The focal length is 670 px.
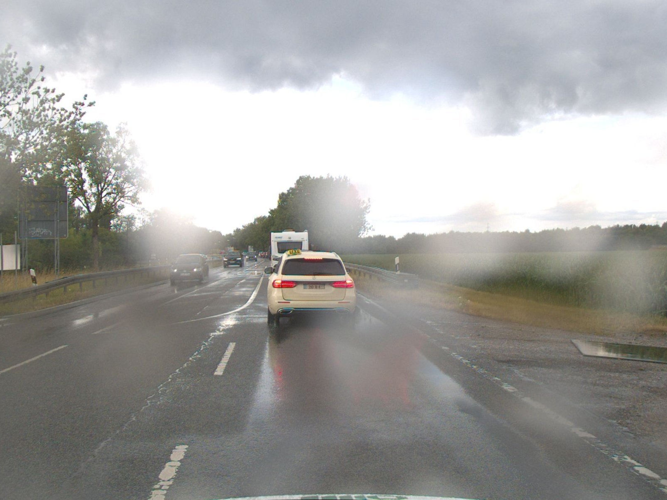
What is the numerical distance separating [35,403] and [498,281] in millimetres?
30601

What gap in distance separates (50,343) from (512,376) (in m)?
7.77

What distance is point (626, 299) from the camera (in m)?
21.4

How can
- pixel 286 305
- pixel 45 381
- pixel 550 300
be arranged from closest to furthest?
pixel 45 381
pixel 286 305
pixel 550 300

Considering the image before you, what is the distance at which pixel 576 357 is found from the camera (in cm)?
1031

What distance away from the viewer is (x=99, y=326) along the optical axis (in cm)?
1433

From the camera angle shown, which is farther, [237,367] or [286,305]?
[286,305]

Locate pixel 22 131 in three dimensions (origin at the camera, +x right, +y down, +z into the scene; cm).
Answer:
(-1641, -598, 3509)

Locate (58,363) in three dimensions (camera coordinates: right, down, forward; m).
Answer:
(-3.87, 1.53, 9.39)

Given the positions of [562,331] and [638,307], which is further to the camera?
[638,307]

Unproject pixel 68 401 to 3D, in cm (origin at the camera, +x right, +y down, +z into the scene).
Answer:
(-268, 146, 675)

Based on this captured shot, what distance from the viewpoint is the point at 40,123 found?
3339 centimetres

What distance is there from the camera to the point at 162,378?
26.4ft

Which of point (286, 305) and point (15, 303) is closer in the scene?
point (286, 305)

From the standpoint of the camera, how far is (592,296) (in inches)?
943

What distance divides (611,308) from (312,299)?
1229 centimetres

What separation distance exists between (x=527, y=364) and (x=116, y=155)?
147ft

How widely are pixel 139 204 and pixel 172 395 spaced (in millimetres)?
42231

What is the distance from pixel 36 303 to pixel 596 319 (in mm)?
17275

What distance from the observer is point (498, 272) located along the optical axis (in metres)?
34.9

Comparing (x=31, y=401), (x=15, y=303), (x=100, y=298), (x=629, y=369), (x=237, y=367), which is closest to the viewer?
(x=31, y=401)

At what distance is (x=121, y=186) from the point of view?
49.9 meters

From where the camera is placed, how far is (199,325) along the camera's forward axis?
46.0 feet
